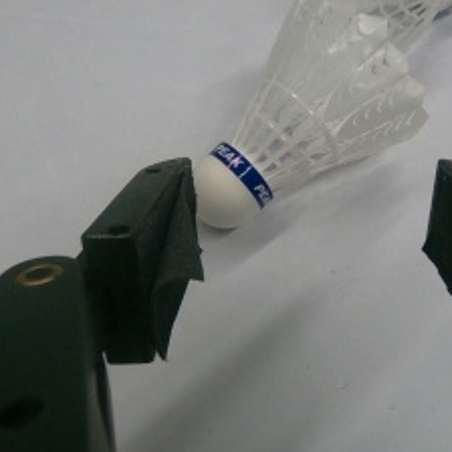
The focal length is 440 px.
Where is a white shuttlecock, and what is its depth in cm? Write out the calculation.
Position in the image: (335, 107)
Endpoints: (268, 59), (403, 140)
Size in pixels = √((403 − 268)² + (140 − 59)²) = 157 px
Physical size ≈ 5.4 cm
Depth = focal length × physical size / size in pixels = 440 × 5.4 / 157 = 15.1 cm
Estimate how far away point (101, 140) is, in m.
0.164
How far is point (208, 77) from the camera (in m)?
0.187
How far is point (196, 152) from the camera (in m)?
0.169
